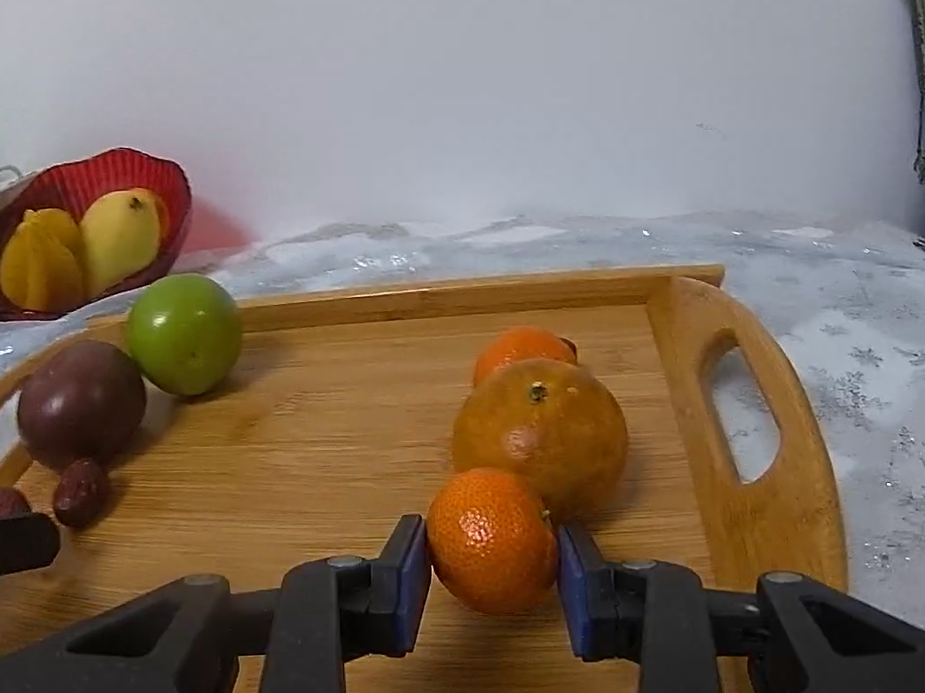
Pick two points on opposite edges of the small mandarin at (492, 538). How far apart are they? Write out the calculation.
Real size: about 3.1 cm
Edge pixels: (492, 469), (492, 616)
Size in the image = 616 - 469 = 147 px
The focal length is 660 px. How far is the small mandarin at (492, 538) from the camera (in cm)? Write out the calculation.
Depth = focal length * real size / size in the image = 660 * 3.1 / 147 = 13.9 cm
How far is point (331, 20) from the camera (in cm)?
54.3
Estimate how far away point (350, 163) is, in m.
0.613
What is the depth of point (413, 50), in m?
0.556
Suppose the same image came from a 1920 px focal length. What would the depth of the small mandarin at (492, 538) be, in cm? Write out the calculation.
Depth = focal length * real size / size in the image = 1920 * 3.1 / 147 = 40.5 cm
